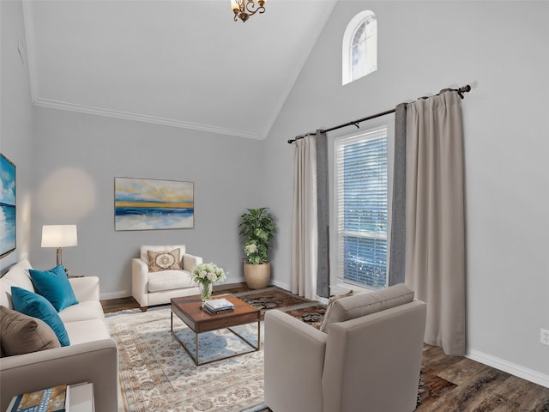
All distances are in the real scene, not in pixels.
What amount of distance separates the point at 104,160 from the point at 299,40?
3385mm

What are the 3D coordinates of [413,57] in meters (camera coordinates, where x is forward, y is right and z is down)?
(3.48, 1.50, -1.59)

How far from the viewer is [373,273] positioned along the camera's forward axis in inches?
159

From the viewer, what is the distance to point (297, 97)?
526 cm

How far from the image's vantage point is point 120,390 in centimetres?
239

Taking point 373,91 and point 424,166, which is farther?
point 373,91

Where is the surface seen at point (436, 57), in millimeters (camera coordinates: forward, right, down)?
(3268, 1633, -1494)

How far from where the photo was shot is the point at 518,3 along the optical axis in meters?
2.64

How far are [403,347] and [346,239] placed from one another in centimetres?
262

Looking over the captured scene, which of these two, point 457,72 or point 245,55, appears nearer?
point 457,72

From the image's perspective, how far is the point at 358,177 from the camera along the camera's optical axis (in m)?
4.21

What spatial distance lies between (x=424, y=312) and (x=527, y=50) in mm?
2283

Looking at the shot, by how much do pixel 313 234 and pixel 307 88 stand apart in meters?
2.27

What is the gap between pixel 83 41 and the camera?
3.89 m

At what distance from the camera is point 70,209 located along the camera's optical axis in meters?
4.54

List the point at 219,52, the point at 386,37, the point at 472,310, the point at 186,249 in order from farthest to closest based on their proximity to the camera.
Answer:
the point at 186,249, the point at 219,52, the point at 386,37, the point at 472,310

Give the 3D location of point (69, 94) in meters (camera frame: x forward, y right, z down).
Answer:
(4.41, -2.80, -1.52)

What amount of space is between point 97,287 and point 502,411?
3.67 meters

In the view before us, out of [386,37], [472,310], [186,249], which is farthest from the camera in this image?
[186,249]

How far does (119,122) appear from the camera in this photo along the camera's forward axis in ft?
16.2

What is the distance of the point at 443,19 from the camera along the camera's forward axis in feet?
10.5

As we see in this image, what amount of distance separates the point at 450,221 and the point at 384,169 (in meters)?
1.10

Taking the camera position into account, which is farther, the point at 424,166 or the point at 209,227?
the point at 209,227
